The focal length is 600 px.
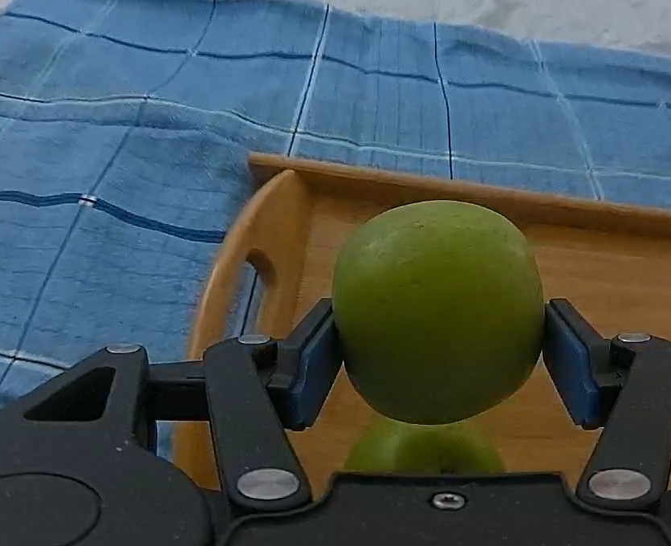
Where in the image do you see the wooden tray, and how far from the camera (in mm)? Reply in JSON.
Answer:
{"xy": [652, 270], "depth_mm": 322}

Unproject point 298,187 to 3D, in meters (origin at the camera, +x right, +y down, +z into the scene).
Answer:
(-0.021, -0.047, 0.335)

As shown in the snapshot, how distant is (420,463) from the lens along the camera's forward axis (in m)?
0.181

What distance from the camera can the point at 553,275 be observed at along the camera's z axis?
1.034 feet

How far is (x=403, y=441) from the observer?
0.185 m

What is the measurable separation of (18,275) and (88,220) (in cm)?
5.2

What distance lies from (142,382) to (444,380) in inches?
2.54

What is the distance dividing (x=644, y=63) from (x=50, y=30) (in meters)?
0.568

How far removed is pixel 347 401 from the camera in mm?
256

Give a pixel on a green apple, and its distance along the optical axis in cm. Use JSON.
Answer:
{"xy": [439, 307], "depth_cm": 12.2}

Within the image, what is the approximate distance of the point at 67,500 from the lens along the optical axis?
6.2 centimetres

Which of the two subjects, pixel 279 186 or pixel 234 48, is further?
pixel 234 48

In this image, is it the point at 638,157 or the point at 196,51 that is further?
the point at 196,51

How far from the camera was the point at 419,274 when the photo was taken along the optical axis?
0.406 ft

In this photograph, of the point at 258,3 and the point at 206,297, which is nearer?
the point at 206,297

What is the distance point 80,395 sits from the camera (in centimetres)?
9.2

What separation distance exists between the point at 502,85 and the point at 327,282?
27.0 cm

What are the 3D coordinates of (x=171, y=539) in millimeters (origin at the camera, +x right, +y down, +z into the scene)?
(-18, 28, 57)

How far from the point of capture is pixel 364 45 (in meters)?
0.489
